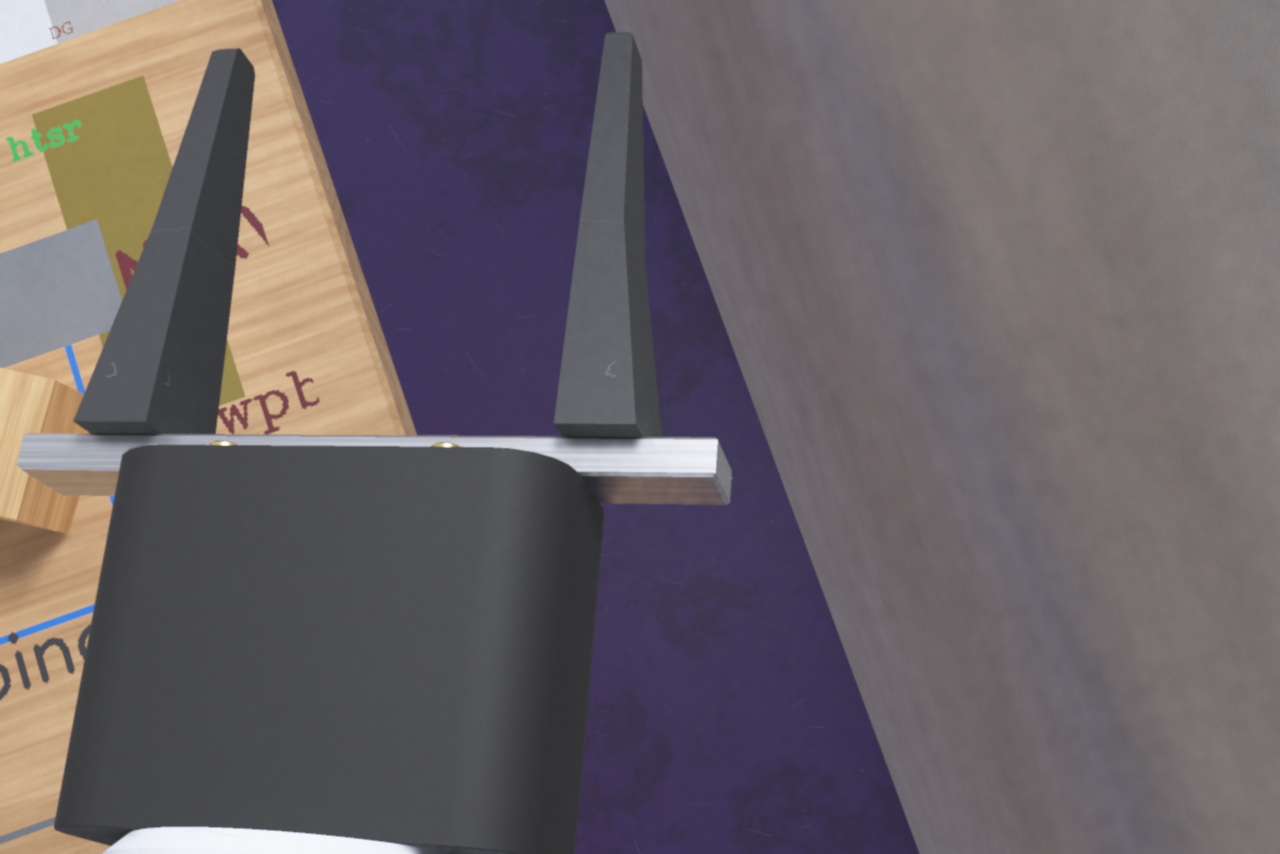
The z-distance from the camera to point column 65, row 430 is 46.0 cm.
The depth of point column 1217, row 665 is 33.6 cm.
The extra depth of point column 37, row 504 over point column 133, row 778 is 21.2 cm.
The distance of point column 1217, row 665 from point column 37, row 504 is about 28.8 cm.
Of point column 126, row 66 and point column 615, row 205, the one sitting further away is point column 126, row 66.
